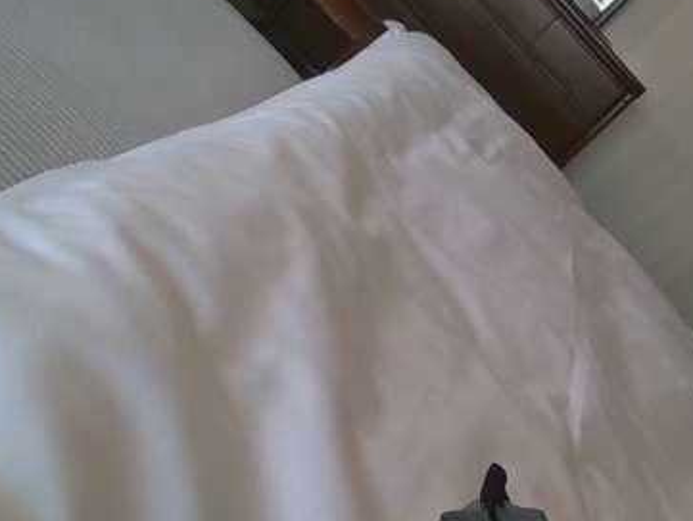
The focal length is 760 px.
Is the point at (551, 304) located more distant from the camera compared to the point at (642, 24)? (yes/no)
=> no
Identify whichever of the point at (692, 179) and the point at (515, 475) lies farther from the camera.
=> point at (692, 179)
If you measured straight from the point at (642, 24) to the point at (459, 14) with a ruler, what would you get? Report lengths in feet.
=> 2.8
